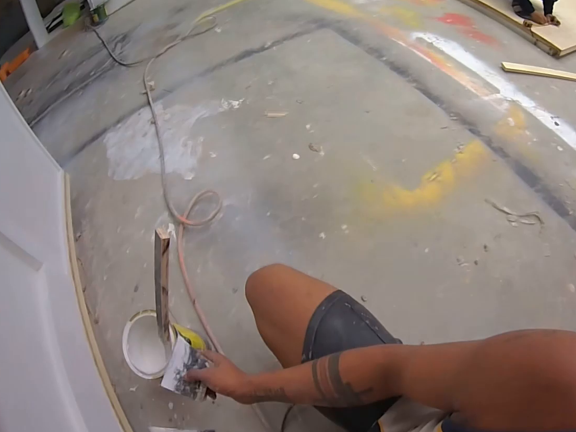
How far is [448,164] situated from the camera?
0.985 metres

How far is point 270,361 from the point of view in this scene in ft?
2.527

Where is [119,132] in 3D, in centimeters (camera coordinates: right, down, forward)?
(-85.7, -38.2, 138.8)

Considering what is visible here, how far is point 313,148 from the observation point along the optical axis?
1.110m

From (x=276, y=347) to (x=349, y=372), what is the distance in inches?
6.96

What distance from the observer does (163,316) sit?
2.068 ft

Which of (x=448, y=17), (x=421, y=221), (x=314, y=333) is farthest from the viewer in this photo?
(x=448, y=17)

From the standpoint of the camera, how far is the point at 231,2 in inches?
76.77

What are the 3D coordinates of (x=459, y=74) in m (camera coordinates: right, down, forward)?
(0.763, -0.663, 1.220)

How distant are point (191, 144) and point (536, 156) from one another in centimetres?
136.6

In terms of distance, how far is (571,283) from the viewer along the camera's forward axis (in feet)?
2.257

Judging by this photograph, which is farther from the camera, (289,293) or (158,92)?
(158,92)

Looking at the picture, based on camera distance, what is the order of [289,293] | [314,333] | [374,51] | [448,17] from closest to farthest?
[314,333], [289,293], [374,51], [448,17]

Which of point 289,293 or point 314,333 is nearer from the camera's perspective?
point 314,333

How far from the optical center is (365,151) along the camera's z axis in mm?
1068

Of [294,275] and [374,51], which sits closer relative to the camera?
[294,275]

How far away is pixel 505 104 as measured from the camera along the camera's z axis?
1.090m

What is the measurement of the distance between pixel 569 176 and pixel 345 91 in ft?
3.224

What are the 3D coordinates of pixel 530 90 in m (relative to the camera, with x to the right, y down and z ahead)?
(1.131, -0.617, 1.125)

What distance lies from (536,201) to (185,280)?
3.884 feet

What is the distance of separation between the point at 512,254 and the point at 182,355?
922 millimetres

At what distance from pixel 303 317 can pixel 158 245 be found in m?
0.285

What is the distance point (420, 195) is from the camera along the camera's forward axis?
953 mm
